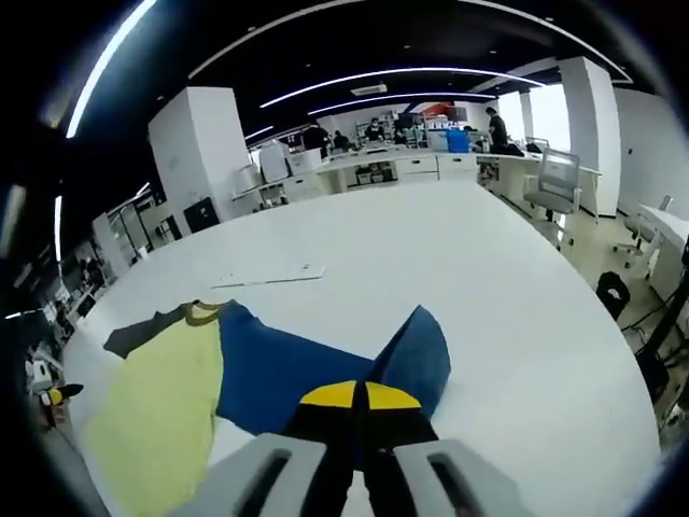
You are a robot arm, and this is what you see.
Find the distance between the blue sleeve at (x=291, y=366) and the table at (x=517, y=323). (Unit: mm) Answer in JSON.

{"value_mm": 260}

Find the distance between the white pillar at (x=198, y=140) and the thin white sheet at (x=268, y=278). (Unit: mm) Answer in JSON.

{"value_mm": 2747}

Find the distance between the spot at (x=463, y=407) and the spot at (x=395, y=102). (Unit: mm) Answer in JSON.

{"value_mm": 6607}

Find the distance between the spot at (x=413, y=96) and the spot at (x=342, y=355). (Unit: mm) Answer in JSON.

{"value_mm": 6636}

